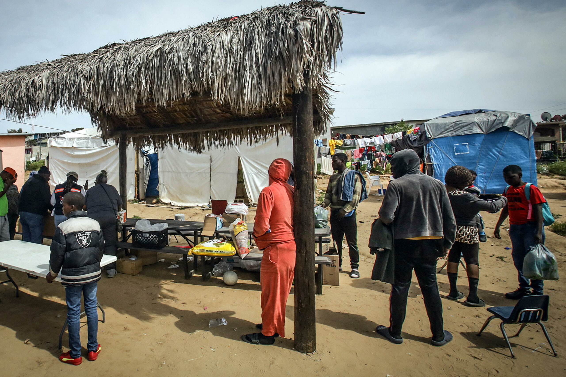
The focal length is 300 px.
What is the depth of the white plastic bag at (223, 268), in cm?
475.0
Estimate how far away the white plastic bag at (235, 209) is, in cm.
438.7
